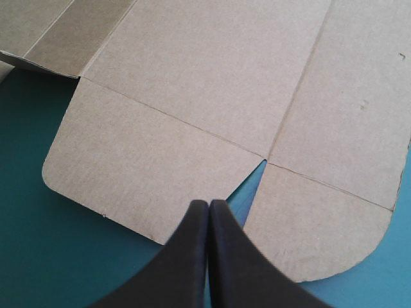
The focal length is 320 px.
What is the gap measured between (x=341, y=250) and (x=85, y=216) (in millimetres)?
189

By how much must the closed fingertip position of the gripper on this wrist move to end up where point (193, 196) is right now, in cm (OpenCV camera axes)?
(-1.0, 1.2, 11.8)

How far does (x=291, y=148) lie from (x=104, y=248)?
0.536 feet

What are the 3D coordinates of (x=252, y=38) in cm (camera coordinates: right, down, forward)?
(4.7, -9.9, 31.4)

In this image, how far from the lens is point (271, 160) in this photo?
25.6 centimetres

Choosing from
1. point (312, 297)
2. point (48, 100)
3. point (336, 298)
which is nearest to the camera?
point (312, 297)

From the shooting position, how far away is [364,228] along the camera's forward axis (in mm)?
230

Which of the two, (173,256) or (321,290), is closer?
(173,256)

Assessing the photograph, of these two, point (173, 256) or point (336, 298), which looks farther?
point (336, 298)

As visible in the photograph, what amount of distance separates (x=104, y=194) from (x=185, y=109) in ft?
0.32

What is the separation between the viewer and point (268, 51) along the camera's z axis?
0.31 metres

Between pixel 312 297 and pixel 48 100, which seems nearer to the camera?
pixel 312 297

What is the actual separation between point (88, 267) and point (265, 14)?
0.28 meters

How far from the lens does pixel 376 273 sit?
21.9 centimetres

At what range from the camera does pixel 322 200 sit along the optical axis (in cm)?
24.0

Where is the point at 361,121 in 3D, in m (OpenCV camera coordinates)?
(0.132, -0.015, 0.269)

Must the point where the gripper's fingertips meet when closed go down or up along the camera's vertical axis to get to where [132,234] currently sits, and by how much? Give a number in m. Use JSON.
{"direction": "down", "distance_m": 0.039}

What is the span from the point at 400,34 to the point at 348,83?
0.08m

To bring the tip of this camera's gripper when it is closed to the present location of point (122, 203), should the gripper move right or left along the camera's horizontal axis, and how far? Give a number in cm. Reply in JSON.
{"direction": "left", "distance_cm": 6.3}

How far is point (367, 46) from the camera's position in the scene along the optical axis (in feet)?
1.00

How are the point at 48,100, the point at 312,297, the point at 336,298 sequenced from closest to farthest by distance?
the point at 312,297
the point at 336,298
the point at 48,100

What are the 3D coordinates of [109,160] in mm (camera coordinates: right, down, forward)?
(-76, 17, 256)

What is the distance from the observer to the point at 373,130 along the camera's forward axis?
0.869 feet

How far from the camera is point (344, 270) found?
0.716ft

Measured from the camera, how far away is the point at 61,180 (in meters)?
0.25

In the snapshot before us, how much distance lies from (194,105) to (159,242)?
0.388ft

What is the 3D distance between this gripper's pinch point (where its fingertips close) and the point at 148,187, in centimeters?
13.0
